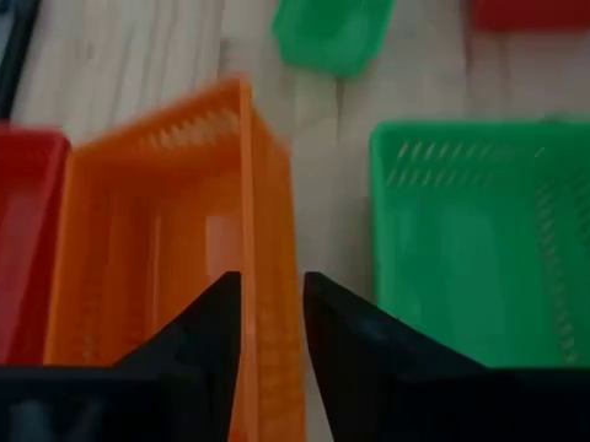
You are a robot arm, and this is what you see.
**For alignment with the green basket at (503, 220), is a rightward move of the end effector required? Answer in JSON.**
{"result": true}

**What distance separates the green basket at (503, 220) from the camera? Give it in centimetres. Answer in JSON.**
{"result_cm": 23.7}

